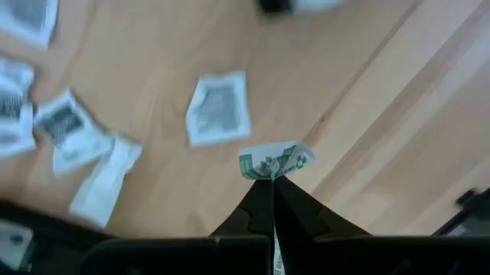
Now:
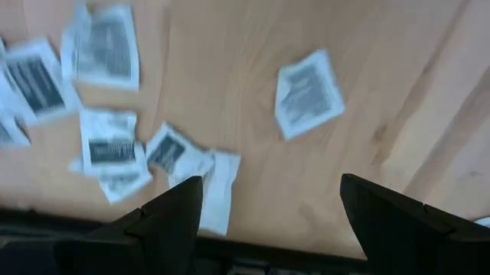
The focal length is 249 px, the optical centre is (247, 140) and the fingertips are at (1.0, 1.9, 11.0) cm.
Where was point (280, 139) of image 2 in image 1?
[186, 143]
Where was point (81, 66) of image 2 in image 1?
out of view
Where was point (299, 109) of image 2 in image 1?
[209, 120]
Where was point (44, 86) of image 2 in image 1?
out of view
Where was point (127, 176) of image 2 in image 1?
[2, 135]
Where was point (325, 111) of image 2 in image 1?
[233, 130]
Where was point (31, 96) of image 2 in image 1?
out of view
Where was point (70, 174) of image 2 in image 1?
out of view
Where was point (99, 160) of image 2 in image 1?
out of view
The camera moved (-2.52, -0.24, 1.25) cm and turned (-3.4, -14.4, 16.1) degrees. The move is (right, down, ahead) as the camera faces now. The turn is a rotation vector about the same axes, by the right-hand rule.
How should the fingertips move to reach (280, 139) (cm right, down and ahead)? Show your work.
In image 1: (186, 143)
Lens distortion: small
Without the rotation = (186, 143) rotated by (3.4, 14.4, -16.1) degrees = (250, 136)
Parallax in x = 250 - 280 = -30 px
Pixels from centre = 250 - 247 = 3 px
Depth = (focal length × move right - pixels from centre × move ahead) / parallax = (249 × (-2.52) - 3 × 1.25) / (-30) = (-627.48 - 3.75) / (-30) = -631.23 / (-30) = 21.0 cm
Right of the camera = (x - centre x) × depth / focal length = (280 - 247) × 21.0 / 249 = 2.8 cm
Down from the camera = (y - centre y) × depth / focal length = (139 - 140) × 21.0 / 249 = -0.1 cm
Offset = (right, down, depth) - fingertips = (2.8, -0.1, 21.0) - (1.0, 1.9, 11.0) = (1.8, -2.0, 10.0) cm
Would closing now pinch that exact spot? no
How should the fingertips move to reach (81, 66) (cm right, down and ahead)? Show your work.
In image 1: out of view, so can't triangulate
Estimated depth ≈ 16.8 cm
Right of the camera = (x - centre x) × depth / focal length = (81 - 247) × 16.8 / 249 = -11.2 cm
Down from the camera = (y - centre y) × depth / focal length = (66 - 140) × 16.8 / 249 = -5.0 cm
Offset = (right, down, depth) - fingertips = (-11.2, -5.0, 16.8) - (1.0, 1.9, 11.0) = (-12.2, -6.9, 5.8) cm
Would closing now pinch that exact spot? no
